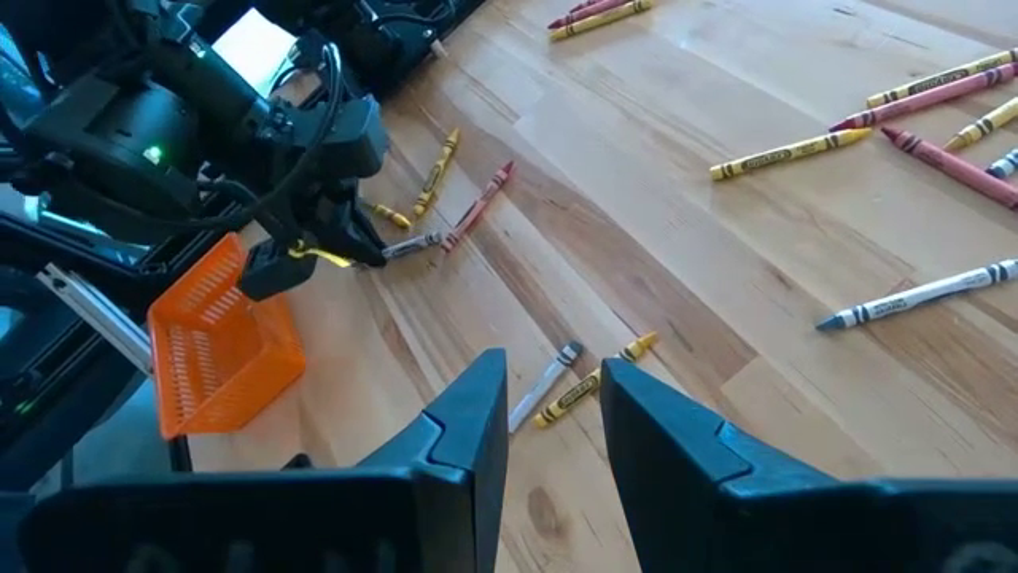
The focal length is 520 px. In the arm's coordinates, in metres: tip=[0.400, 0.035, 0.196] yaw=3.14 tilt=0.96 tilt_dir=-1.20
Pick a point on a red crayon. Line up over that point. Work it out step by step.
Red crayon: at (956, 167)
Going straight down, the gripper lands at: (721, 490)
Gap right in the picture ~ 0.151 m
Gap up in the picture ~ 0.152 m
Picture right, in the arm's axes = (cos(yaw), sin(yaw)) = (cos(3.14), sin(3.14)) = (-1.000, 0.002)
Picture up, in the arm's axes = (-sin(yaw), cos(yaw)) = (-0.002, -1.000)
Move = gap right * picture right + gap up * picture up = 0.151 * (-1.000, 0.002) + 0.152 * (-0.002, -1.000) = (-0.151, -0.152) m
New position = tip + move = (0.400, 0.035) + (-0.151, -0.152) = (0.249, -0.117) m
Distance to move = sqrt((-0.151)**2 + (-0.152)**2) = 0.214 m
Lined up before moving (within 0.02 m)? 0.214 >= 0.02, so no
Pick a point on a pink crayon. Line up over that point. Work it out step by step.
Pink crayon: at (971, 85)
Going straight down, the gripper lands at: (721, 490)
Gap right in the picture ~ 0.174 m
Gap up in the picture ~ 0.203 m
Picture right, in the arm's axes = (cos(yaw), sin(yaw)) = (cos(3.14), sin(3.14)) = (-1.000, 0.002)
Picture up, in the arm's axes = (-sin(yaw), cos(yaw)) = (-0.002, -1.000)
Move = gap right * picture right + gap up * picture up = 0.174 * (-1.000, 0.002) + 0.203 * (-0.002, -1.000) = (-0.174, -0.203) m
New position = tip + move = (0.400, 0.035) + (-0.174, -0.203) = (0.226, -0.168) m
Distance to move = sqrt((-0.174)**2 + (-0.203)**2) = 0.267 m
Lined up before moving (within 0.02 m)? 0.267 >= 0.02, so no
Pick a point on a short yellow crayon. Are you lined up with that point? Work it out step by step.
Short yellow crayon: at (581, 24)
Going straight down, the gripper lands at: (721, 490)
Gap right in the picture ~ -0.044 m
Gap up in the picture ~ 0.387 m
Picture right, in the arm's axes = (cos(yaw), sin(yaw)) = (cos(3.14), sin(3.14)) = (-1.000, 0.002)
Picture up, in the arm's axes = (-sin(yaw), cos(yaw)) = (-0.002, -1.000)
Move = gap right * picture right + gap up * picture up = -0.044 * (-1.000, 0.002) + 0.387 * (-0.002, -1.000) = (0.043, -0.387) m
New position = tip + move = (0.400, 0.035) + (0.043, -0.387) = (0.443, -0.352) m
Distance to move = sqrt(0.043**2 + (-0.387)**2) = 0.389 m
Lined up (within 0.02 m)? 0.389 >= 0.02, so no
